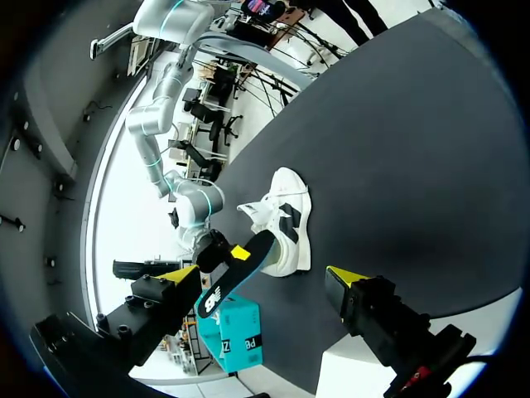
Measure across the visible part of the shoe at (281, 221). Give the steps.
Actual span ≈ 21.3 cm
Endpoints: (270, 191), (300, 270)
Span in pixels = √((300 - 270)² + (270 - 191)²) = 85 px
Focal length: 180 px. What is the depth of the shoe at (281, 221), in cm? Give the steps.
Depth = focal length × actual span / span in pixels = 180 × 21.3 / 85 = 45.1 cm
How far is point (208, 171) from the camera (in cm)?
253.0
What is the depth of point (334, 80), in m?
0.39
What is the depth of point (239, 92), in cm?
350.1
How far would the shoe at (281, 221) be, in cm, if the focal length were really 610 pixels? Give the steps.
Depth = focal length × actual span / span in pixels = 610 × 21.3 / 85 = 152.9 cm
